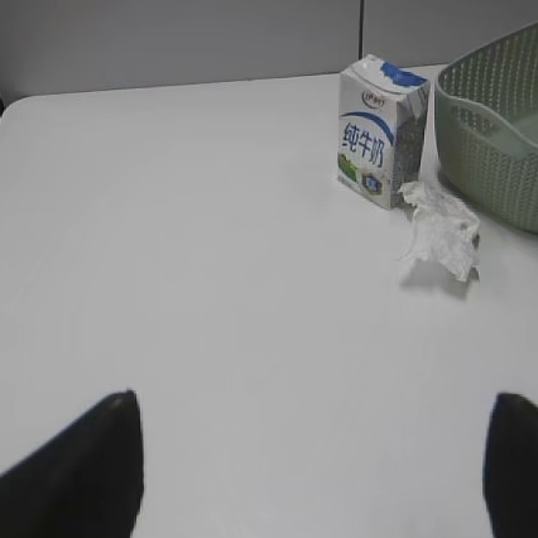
the carton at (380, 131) camera distance (m) = 0.495
the carton offset left or right of the fingertips (m; count right as positive) = 0.061
